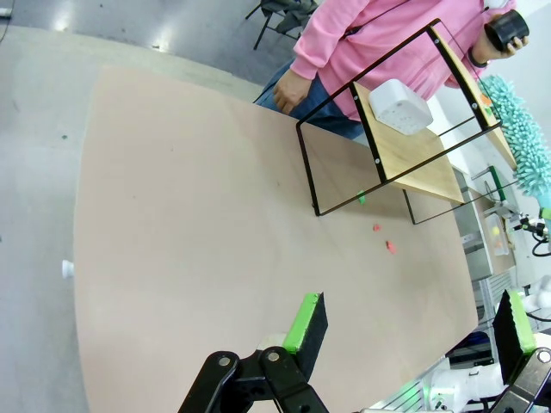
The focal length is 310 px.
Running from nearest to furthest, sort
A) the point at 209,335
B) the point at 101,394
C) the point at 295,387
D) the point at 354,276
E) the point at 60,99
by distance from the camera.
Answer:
the point at 295,387 → the point at 101,394 → the point at 209,335 → the point at 354,276 → the point at 60,99

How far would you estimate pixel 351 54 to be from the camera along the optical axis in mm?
613

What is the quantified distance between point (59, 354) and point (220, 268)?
2.623 ft

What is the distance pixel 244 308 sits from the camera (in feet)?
1.593

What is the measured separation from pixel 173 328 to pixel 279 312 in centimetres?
19.4

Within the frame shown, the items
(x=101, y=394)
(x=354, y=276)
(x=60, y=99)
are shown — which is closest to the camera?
(x=101, y=394)

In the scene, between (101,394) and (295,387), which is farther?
(101,394)

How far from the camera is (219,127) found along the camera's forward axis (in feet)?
1.907

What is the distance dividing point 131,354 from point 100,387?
0.060 m

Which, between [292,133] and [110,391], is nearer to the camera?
[110,391]

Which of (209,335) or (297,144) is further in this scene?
(297,144)

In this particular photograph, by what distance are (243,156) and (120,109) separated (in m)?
0.249

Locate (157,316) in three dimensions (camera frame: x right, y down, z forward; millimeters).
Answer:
(-164, 123, 376)

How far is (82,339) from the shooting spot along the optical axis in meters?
0.280

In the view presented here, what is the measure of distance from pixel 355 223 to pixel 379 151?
262mm

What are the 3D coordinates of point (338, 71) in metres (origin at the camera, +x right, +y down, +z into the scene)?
(0.131, -0.347, 0.649)

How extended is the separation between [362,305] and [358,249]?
12.9cm

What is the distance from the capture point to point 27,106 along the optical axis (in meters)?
0.924

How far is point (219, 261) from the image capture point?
0.489 meters

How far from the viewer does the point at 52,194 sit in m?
0.950

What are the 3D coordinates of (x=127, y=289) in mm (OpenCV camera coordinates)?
(-196, 85, 357)

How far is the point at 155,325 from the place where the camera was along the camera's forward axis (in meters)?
0.367

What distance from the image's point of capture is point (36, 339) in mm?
745
